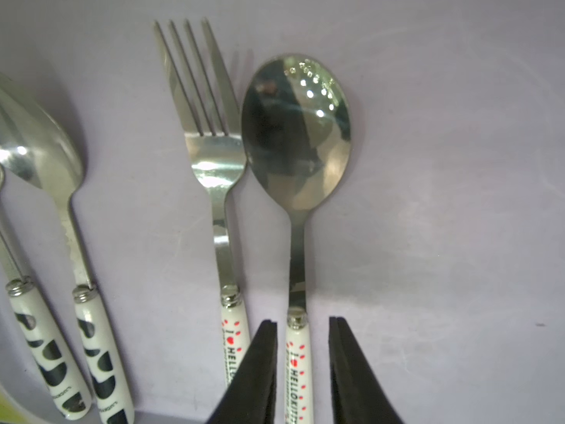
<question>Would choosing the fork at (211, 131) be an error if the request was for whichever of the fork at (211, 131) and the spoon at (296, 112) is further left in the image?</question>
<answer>no</answer>
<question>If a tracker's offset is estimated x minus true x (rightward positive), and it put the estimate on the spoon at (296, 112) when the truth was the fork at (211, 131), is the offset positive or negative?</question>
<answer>positive</answer>
